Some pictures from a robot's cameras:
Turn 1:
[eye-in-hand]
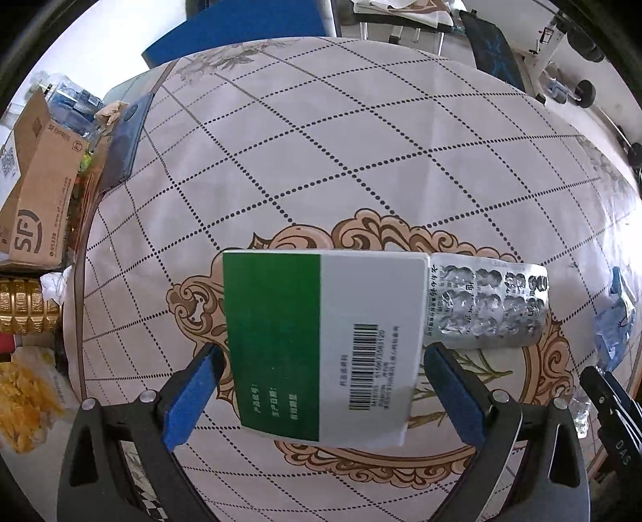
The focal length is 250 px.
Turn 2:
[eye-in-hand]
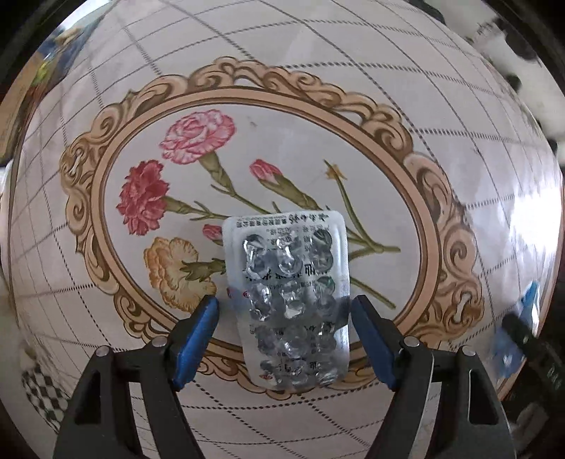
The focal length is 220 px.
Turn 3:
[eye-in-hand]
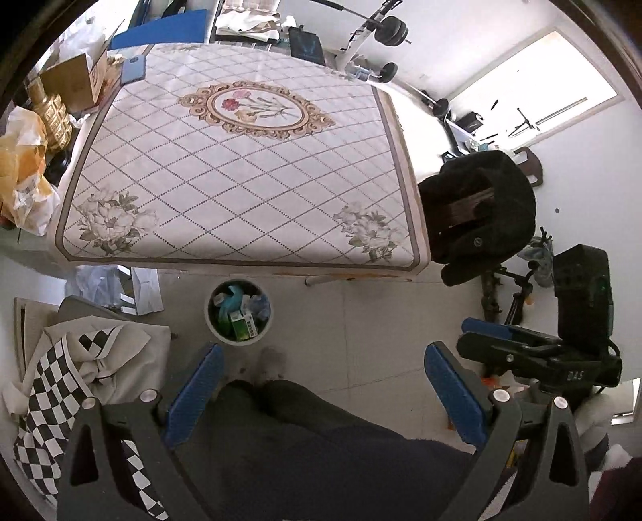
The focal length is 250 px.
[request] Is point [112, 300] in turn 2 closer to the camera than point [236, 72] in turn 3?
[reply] Yes
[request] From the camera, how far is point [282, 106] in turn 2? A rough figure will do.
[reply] ~4 inches
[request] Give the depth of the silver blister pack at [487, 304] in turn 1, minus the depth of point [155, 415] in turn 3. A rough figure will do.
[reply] 3 inches
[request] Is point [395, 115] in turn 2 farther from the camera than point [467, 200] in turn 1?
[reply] No
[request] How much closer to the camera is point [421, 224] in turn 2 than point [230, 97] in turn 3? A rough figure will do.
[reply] 13 inches
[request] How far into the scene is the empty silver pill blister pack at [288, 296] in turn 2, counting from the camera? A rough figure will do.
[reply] ~4 inches
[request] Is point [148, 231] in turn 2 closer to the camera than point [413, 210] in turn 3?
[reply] Yes
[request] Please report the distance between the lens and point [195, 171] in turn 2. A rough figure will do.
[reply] ~4 inches
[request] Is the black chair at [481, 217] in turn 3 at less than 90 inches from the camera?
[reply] Yes
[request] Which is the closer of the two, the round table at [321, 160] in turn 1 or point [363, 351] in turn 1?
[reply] Point [363, 351] in turn 1
